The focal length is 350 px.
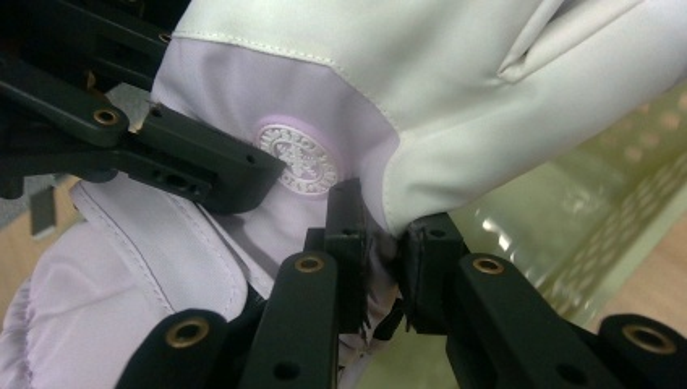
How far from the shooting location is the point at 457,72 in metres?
0.070

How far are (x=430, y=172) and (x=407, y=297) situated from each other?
0.031 m

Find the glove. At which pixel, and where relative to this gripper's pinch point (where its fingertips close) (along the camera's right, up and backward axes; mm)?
(452, 89), offset (14, 28, 40)

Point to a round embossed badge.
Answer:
[298,159]

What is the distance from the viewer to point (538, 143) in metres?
0.074

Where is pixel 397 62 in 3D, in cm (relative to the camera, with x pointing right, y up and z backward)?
(1.1, 2.7, -7.2)

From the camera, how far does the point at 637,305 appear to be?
19.8cm

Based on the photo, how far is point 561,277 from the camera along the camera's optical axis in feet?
0.650

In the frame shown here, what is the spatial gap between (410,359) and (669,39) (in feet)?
0.628

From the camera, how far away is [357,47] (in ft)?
0.237

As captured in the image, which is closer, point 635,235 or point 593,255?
point 635,235

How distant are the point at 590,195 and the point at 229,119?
0.231 m

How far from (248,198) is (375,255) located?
3.7cm

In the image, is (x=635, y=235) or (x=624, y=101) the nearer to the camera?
(x=624, y=101)

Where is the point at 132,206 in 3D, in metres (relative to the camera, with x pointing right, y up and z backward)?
(-0.076, -0.005, -0.127)

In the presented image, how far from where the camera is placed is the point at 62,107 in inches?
3.06

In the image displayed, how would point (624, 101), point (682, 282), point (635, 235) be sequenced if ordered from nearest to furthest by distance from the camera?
point (624, 101) < point (635, 235) < point (682, 282)

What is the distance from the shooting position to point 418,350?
0.207 meters

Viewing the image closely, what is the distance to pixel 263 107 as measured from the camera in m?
0.089
